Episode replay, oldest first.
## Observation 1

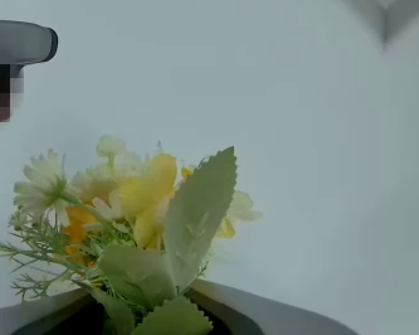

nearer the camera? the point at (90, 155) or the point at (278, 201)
the point at (90, 155)
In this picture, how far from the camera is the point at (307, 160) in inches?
Depth: 17.7 in.
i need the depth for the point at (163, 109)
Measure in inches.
Roughly 12.8 in from the viewpoint.
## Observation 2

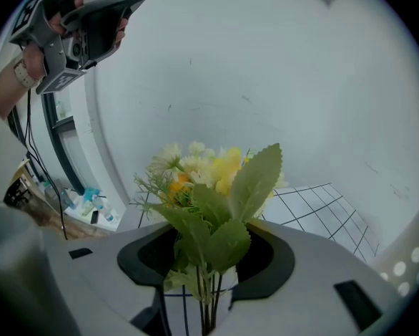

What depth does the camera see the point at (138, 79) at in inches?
I'd estimate 9.5 in.
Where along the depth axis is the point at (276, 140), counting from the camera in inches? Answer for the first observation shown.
That's 16.2 in.
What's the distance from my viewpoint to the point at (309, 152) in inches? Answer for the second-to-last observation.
Maybe 17.6 in.
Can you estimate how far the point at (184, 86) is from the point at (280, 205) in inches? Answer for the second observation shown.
It comes to 23.0 in.
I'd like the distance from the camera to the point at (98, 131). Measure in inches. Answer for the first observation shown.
Approximately 11.5 in.
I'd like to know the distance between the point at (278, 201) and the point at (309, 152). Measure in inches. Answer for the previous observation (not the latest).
~5.1 in
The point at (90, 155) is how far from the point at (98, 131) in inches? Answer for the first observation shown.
Around 1.8 in.
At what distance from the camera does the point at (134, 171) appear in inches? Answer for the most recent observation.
That's 16.4 in.
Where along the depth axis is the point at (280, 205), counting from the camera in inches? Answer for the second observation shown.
Around 16.7 in.
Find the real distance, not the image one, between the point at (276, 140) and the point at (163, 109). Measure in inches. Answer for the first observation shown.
Around 9.3 in, point to point.
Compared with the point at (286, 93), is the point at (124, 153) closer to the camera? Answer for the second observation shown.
No
